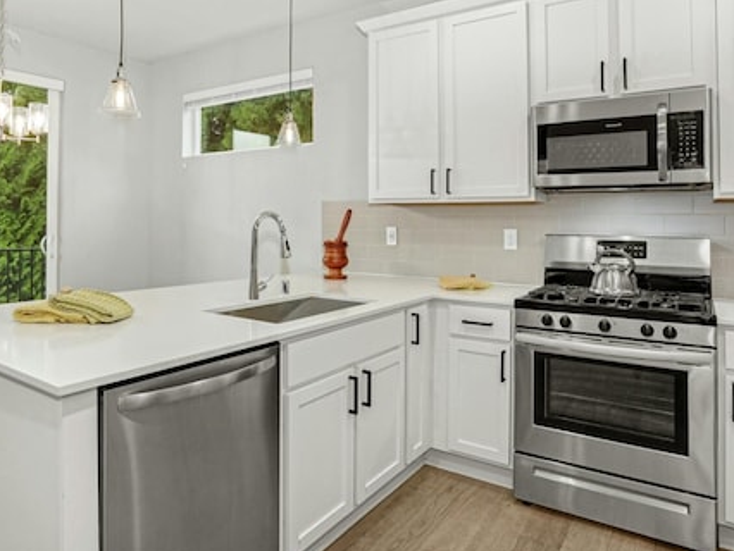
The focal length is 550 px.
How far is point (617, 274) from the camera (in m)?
2.68
